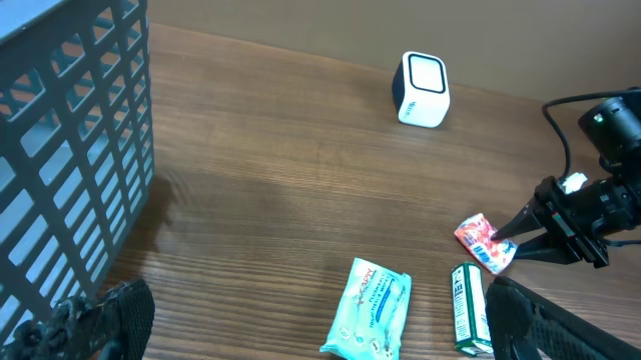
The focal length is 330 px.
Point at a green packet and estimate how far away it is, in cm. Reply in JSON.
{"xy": [366, 331], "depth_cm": 31.2}
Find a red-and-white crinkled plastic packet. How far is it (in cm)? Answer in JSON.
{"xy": [493, 253], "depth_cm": 42.1}
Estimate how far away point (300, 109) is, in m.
0.57
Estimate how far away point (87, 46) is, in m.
0.18
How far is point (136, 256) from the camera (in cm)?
34.2
